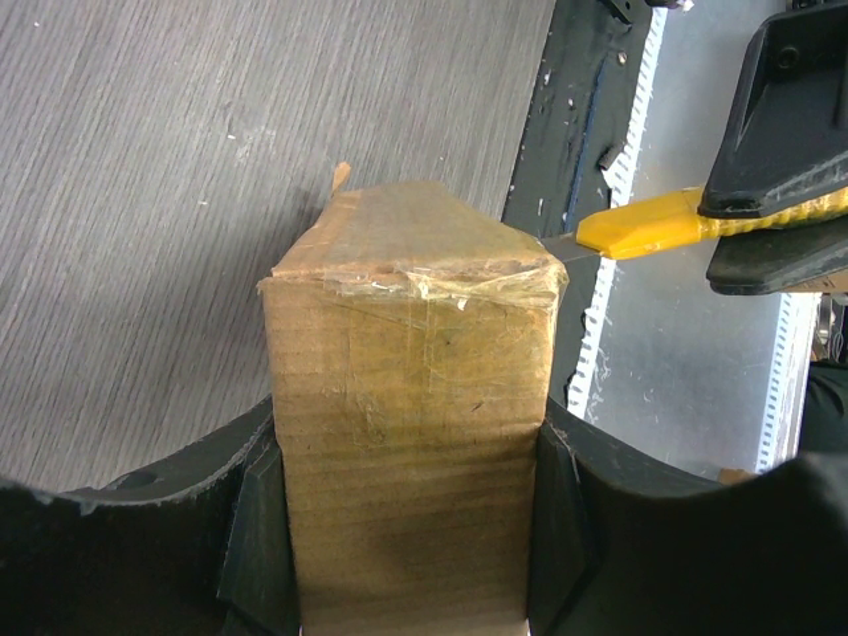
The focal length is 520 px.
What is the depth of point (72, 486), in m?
0.206
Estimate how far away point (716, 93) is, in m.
0.522
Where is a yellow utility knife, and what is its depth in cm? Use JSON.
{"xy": [649, 223], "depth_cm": 12.9}
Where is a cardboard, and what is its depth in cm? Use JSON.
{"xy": [404, 398], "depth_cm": 9.6}
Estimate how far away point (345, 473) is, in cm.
9.9
